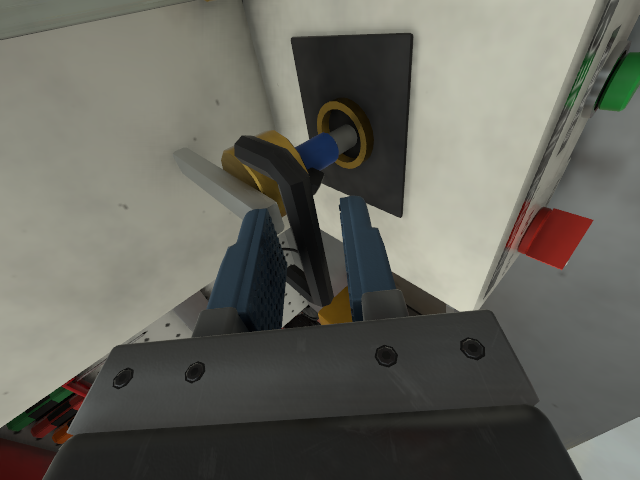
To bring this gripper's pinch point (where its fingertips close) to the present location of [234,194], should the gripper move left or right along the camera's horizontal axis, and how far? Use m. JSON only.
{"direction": "left", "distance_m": 0.042}

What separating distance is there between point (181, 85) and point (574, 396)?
547mm

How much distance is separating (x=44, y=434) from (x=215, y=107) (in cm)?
71.8

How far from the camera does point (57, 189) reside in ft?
0.612

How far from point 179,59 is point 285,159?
17.3 centimetres

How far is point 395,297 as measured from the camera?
0.247ft

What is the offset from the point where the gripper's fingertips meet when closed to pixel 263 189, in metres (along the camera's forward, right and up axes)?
(0.018, -0.026, 0.025)

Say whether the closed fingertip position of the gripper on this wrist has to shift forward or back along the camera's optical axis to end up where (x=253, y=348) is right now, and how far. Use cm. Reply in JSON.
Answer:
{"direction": "back", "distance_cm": 6.6}

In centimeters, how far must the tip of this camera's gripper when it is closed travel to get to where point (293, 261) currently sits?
74.5

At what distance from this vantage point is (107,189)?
0.205 m

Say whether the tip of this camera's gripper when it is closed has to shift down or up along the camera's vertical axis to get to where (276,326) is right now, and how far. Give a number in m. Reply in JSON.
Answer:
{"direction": "down", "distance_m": 0.037}

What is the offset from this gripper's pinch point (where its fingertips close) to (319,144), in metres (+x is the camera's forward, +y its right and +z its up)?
(0.052, 0.004, 0.060)

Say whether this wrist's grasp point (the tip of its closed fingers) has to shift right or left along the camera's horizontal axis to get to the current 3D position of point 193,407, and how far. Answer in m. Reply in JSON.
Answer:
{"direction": "left", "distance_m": 0.022}

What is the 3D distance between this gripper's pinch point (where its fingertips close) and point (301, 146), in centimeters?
7.7

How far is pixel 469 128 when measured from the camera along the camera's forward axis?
0.480 feet

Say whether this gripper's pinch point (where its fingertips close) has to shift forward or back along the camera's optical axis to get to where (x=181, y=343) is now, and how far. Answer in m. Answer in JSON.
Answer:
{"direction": "back", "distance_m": 0.062}

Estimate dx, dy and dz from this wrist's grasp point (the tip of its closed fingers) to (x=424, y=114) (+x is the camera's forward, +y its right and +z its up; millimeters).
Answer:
(29, 65, 70)

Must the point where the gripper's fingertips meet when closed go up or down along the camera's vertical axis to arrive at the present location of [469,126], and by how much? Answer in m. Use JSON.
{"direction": "up", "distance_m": 0.057}

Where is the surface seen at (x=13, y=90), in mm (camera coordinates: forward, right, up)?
(156, -172, 84)

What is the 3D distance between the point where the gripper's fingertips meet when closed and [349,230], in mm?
34
